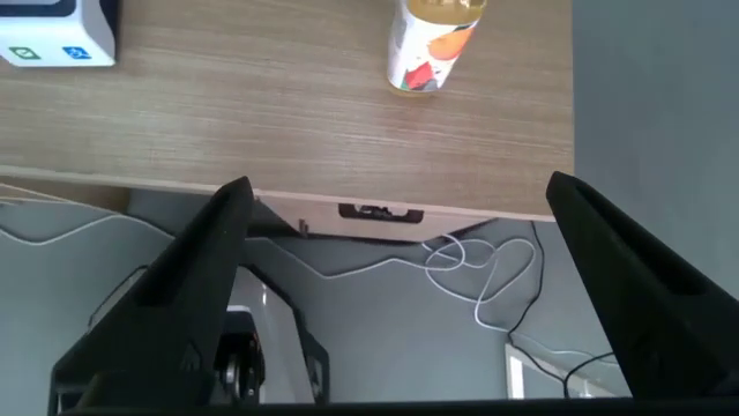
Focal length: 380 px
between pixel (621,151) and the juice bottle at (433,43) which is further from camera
pixel (621,151)
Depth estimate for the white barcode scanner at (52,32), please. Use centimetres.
32.8
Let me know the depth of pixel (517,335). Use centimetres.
111.6
